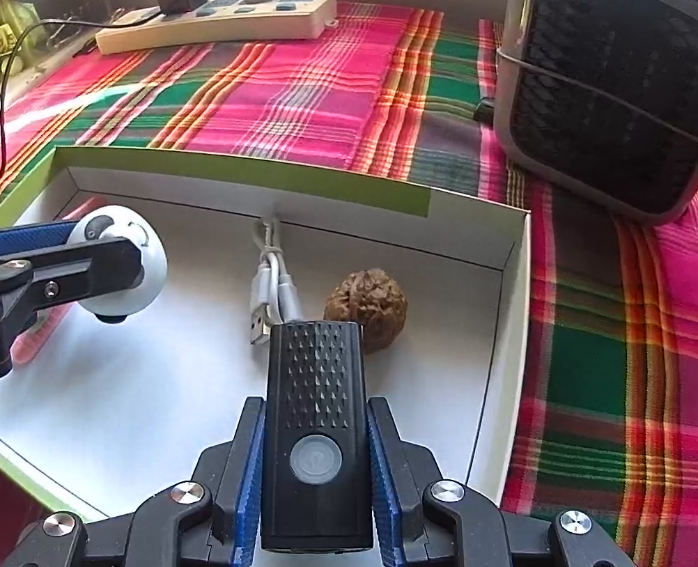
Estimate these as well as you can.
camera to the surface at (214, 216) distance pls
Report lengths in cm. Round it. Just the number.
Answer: 19
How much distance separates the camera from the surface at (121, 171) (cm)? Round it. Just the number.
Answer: 19
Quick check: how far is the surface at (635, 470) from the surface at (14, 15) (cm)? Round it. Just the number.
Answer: 70
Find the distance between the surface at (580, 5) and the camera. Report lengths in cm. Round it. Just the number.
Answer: 13
